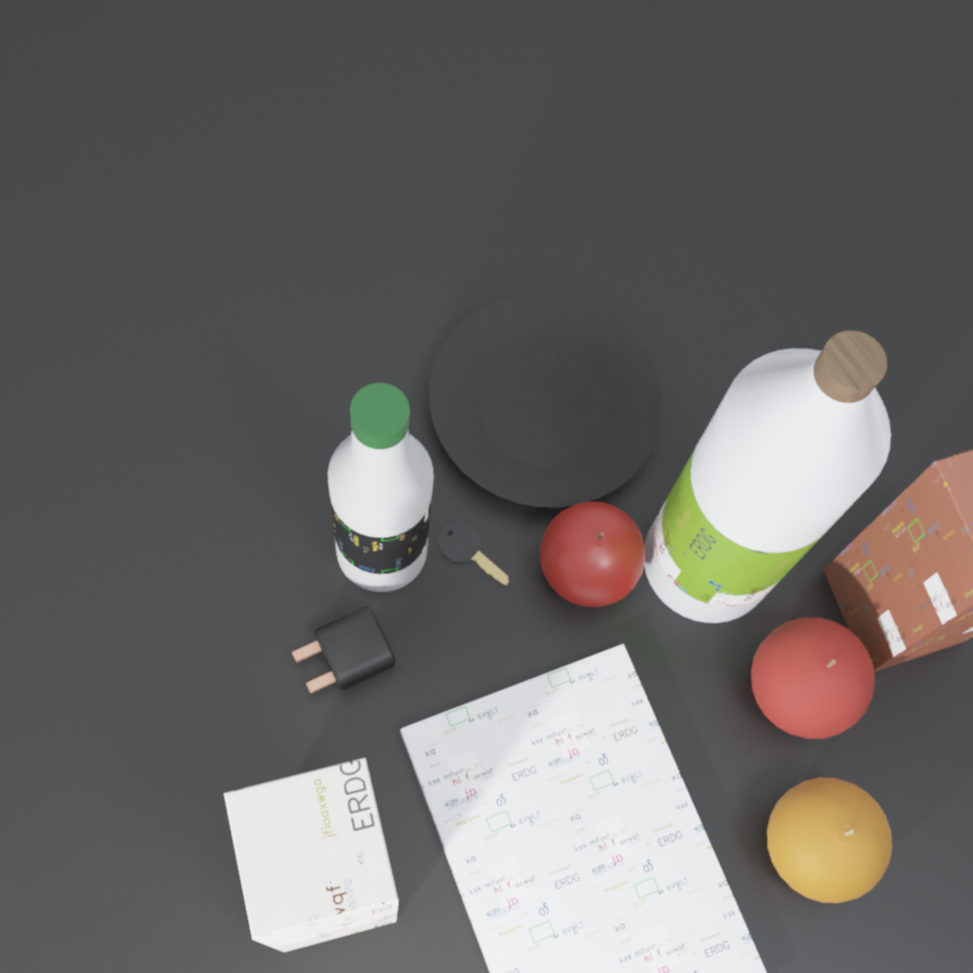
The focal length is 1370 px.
Need to know if the key at [467, 549] is further from the camera than the box at [312, 856].
Yep
Need to know if the bottle at [380, 492] is further from the camera than pixel [319, 516].
Nope
Camera distance of pixel [435, 480], in centimeters?
Approx. 93.2cm
What's the depth to pixel [814, 631], in centimeters?
Approx. 84.6cm
Camera-to-pixel [415, 499] range, in centimeters?
Approx. 77.0cm
What's the depth of pixel [37, 856] in this frame, in centimeters?
Approx. 83.0cm
